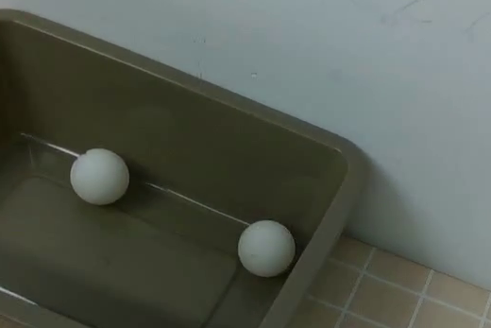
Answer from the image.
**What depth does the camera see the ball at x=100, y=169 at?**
Approx. 61.1 cm

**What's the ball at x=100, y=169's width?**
Approx. 4.0 cm

